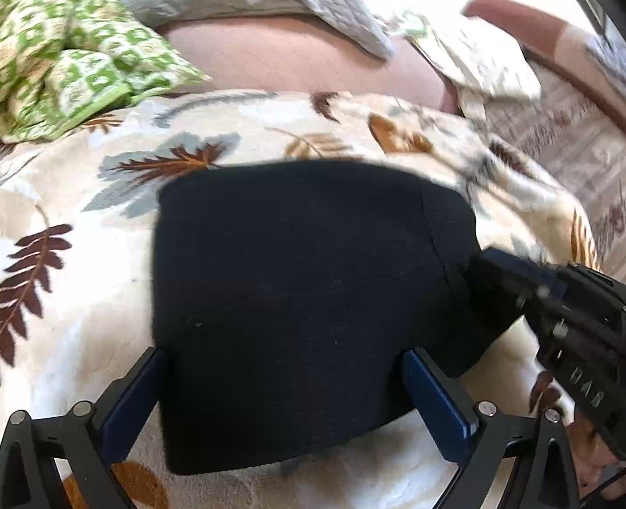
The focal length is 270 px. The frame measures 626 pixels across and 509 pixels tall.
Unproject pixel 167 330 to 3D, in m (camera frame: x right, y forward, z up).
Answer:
(-0.058, 0.095, -0.030)

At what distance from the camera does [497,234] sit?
255 millimetres

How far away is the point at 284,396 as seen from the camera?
89 millimetres

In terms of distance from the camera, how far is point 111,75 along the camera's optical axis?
0.244 metres

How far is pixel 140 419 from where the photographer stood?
0.223 feet

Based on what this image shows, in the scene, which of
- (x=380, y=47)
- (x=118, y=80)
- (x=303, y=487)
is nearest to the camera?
(x=303, y=487)

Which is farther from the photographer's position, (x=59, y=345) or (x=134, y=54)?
(x=134, y=54)

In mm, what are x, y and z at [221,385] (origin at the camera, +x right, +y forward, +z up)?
(-32, 87, -47)

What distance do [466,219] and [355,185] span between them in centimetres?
8.8

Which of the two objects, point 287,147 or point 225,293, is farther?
point 287,147

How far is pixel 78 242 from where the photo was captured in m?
0.137

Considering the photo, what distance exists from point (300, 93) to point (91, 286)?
435mm

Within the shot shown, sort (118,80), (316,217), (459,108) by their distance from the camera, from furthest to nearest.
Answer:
(459,108)
(118,80)
(316,217)

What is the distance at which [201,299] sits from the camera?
0.099m

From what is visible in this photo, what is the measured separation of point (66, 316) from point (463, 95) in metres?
0.833

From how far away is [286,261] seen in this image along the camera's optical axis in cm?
11.3

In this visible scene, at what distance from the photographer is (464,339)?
0.126m

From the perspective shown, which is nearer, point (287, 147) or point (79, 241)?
point (79, 241)

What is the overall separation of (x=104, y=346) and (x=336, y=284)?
0.393 ft

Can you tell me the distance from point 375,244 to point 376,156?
20.9cm

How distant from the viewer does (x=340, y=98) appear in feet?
1.435

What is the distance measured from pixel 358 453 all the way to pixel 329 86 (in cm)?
57.7

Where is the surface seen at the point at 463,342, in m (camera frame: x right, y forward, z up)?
(0.082, 0.125, -0.045)
